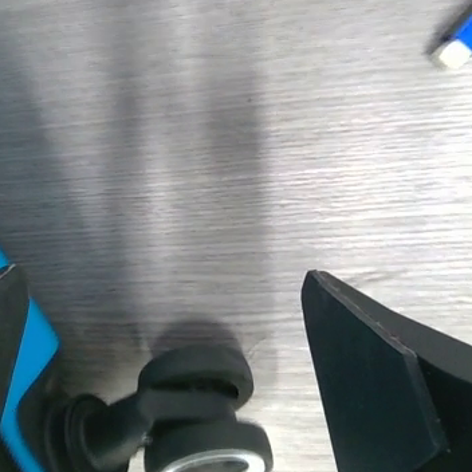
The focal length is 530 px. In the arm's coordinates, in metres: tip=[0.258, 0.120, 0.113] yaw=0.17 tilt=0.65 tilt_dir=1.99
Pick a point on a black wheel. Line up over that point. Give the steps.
Black wheel: at (215, 459)
Spot straight below the gripper: (204, 207)
Offset right in the image ≈ 0.013 m
Offset up in the image ≈ -0.089 m
Image right, in the arm's axes = (cos(yaw), sin(yaw)) = (cos(0.17), sin(0.17)) = (0.986, 0.169)
Image up, in the arm's axes = (-sin(yaw), cos(yaw)) = (-0.169, 0.986)
Move = offset right × image right + offset up × image up = 0.013 × (0.986, 0.169) + (-0.089) × (-0.169, 0.986) = (0.028, -0.086) m
Target = tip + move = (0.258, 0.120) + (0.028, -0.086) = (0.286, 0.034) m
Distance to move = √(0.028² + (-0.086)²) = 0.090 m
Lined up already (within 0.02 m)? 0.090 ≥ 0.02, so no
